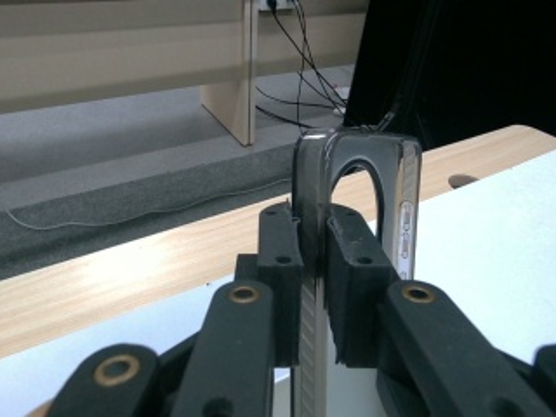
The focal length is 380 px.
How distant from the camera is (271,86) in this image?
221.2 cm

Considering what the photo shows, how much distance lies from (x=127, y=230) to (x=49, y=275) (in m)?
1.050

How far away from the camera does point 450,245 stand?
13.93 inches

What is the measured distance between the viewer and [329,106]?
209.0 cm

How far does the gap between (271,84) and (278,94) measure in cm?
7.4

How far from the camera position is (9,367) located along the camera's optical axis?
240 mm

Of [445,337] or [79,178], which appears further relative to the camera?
[79,178]

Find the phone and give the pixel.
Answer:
[355,204]

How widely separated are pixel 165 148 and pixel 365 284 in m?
1.787

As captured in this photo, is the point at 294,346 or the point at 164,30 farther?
the point at 164,30

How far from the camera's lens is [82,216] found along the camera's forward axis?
53.82 inches

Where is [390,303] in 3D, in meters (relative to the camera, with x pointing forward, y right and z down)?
(0.071, 0.021, 0.018)

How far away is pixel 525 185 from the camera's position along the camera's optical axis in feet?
1.441

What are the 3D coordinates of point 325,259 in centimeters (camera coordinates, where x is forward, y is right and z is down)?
(9.9, 1.2, 1.3)

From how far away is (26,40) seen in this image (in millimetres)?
1169

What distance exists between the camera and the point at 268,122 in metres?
2.009

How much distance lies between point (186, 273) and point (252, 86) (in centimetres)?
142.7

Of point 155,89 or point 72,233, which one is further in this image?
point 155,89
